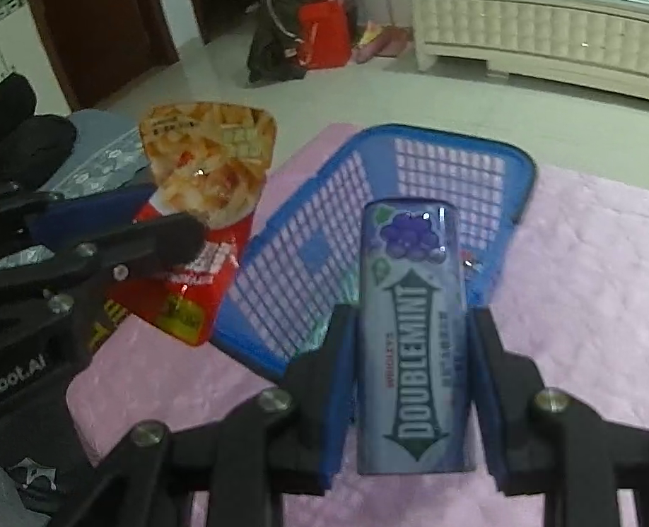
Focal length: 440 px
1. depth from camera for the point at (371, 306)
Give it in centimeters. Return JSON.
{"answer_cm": 11.7}
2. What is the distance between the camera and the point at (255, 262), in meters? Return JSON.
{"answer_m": 0.348}
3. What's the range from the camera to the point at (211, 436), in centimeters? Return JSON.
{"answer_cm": 8.1}
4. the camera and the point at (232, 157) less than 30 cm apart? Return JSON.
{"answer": true}
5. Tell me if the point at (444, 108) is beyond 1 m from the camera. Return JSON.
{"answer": true}
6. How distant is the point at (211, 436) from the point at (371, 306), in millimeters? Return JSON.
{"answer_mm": 56}
